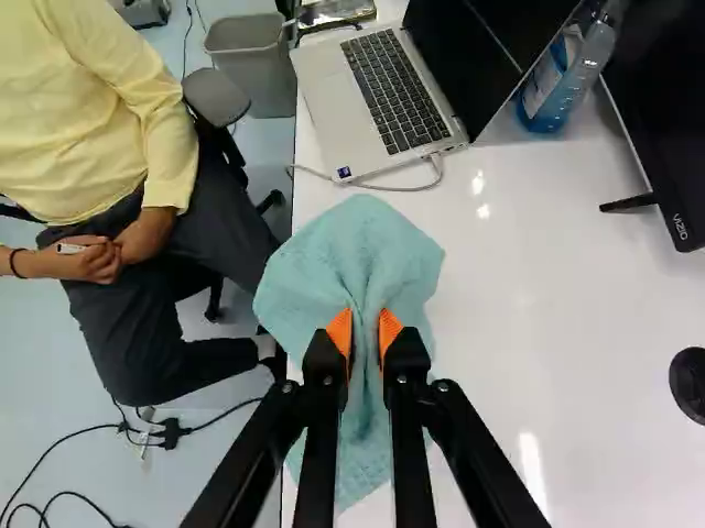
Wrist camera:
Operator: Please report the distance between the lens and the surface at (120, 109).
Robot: approximately 52.5 centimeters
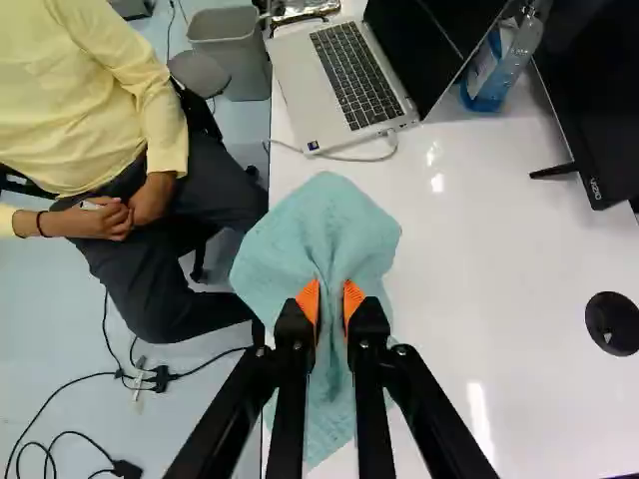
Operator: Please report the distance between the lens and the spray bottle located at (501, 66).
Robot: approximately 35.6 centimeters
